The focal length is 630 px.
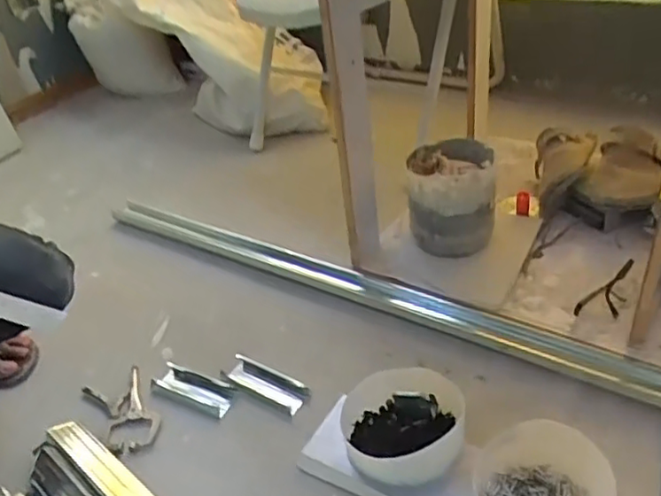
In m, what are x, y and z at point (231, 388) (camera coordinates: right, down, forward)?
(-0.152, 0.217, 0.975)

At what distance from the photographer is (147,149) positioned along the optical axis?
1788 millimetres

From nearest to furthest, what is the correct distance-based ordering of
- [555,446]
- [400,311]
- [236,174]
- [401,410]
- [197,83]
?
[555,446] → [401,410] → [400,311] → [236,174] → [197,83]

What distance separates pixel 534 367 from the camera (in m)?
0.903

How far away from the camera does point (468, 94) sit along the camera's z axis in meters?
1.570

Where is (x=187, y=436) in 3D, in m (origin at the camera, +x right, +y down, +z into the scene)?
(-0.209, 0.275, 0.921)

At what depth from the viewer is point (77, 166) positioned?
1.755m

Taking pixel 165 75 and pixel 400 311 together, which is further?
pixel 165 75

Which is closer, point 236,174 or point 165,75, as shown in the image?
point 236,174

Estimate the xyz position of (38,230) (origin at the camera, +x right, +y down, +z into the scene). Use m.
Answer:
(-0.699, -0.041, 1.512)

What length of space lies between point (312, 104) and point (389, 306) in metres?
0.779

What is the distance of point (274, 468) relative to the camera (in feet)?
2.827

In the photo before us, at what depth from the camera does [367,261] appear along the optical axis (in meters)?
1.143

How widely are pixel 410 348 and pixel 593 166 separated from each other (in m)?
0.434

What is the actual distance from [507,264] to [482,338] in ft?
0.541

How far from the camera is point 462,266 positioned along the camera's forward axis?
42.50 inches

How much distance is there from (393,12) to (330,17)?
0.778 metres

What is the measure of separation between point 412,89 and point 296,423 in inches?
39.47

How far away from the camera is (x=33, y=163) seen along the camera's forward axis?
1.722 metres

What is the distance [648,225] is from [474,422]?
1.498 feet

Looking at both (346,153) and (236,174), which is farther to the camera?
(236,174)

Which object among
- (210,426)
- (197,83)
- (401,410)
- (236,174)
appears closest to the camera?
(401,410)

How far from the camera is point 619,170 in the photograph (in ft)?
3.377
